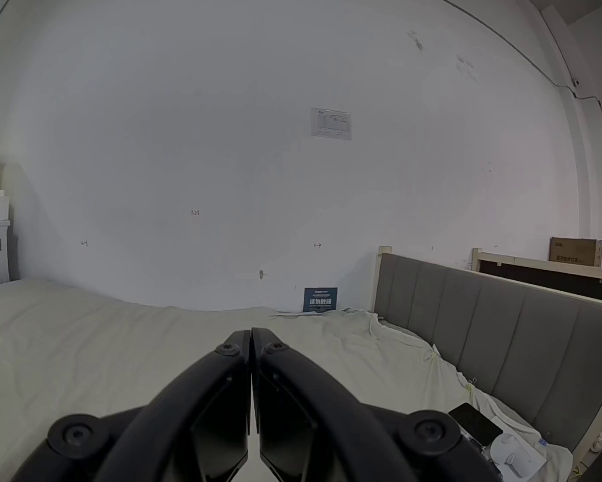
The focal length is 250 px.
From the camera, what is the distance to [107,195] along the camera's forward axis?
99.0cm

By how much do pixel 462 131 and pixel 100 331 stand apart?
7.454ft

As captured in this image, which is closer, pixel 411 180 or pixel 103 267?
pixel 103 267

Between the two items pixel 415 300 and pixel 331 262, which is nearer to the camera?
pixel 415 300

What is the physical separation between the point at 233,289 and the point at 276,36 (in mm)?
1444

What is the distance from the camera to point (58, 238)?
0.929 metres

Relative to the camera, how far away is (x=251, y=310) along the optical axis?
1.145 m

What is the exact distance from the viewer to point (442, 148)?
138.5 centimetres

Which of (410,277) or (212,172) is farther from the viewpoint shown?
(212,172)

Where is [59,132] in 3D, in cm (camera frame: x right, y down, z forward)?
(-140.0, -63.7, 86.8)

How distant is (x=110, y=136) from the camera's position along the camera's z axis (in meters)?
0.962

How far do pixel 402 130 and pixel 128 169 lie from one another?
60.78 inches

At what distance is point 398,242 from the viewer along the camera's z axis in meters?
1.345

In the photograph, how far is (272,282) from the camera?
120.8cm

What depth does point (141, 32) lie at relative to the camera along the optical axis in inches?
36.17

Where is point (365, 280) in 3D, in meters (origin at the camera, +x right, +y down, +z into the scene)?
(0.353, 0.215, 1.316)

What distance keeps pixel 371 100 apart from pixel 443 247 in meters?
0.979

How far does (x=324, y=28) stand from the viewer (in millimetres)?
1168

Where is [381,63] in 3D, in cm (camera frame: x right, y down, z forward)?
(56.3, -108.7, 126.1)

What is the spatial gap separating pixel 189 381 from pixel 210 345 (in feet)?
2.613

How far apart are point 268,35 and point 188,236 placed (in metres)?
1.238
